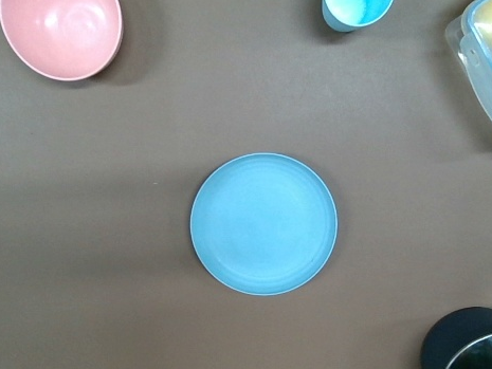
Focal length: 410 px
**Question:** Hey, how wide's the light blue plate at <262, 224> in cm?
**Answer:** 20 cm

